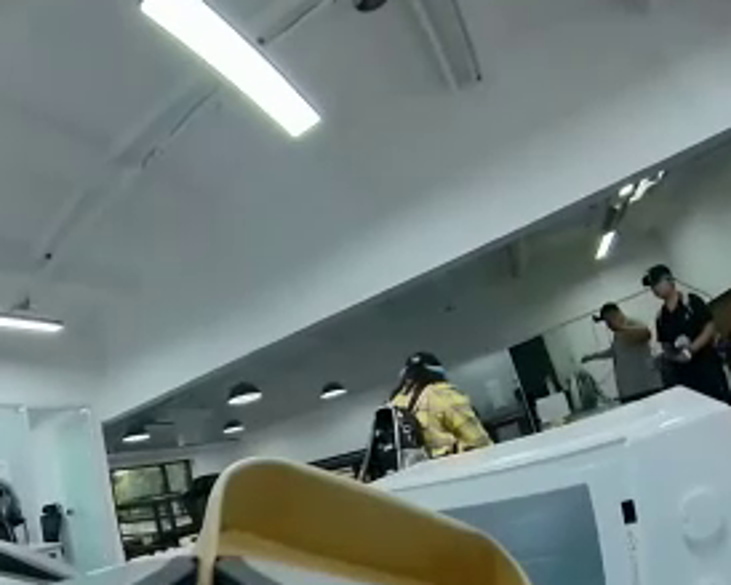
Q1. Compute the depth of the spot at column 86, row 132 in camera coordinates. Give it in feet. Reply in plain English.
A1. Somewhere near 8.2 ft.

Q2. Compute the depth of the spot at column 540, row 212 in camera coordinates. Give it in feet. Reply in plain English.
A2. Somewhere near 9.7 ft.

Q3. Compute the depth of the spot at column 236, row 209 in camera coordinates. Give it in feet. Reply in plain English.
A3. Somewhere near 12.9 ft.

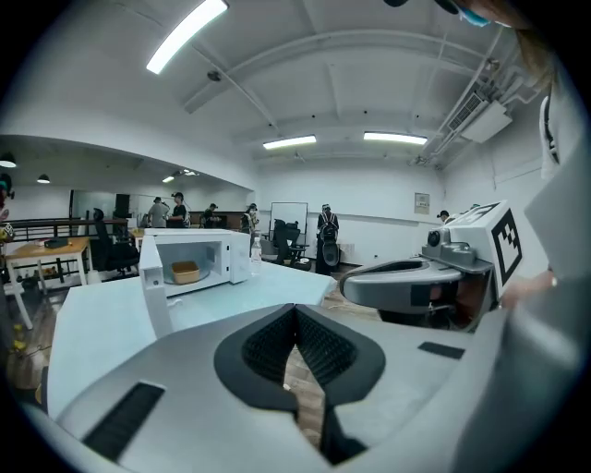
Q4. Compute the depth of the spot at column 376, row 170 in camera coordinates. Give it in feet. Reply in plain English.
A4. Somewhere near 10.3 ft.

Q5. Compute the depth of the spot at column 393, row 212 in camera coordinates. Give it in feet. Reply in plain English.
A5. Somewhere near 10.2 ft.

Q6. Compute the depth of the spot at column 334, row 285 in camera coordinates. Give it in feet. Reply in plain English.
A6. Somewhere near 3.0 ft.

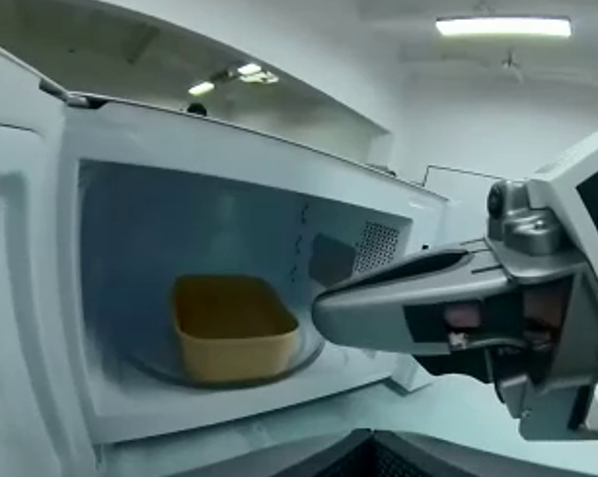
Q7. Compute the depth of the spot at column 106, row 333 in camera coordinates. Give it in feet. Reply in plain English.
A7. Somewhere near 0.9 ft.

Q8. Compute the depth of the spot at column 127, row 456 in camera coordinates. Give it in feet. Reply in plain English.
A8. Somewhere near 0.6 ft.

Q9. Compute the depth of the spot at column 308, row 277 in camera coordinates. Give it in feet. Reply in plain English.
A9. Somewhere near 1.5 ft.

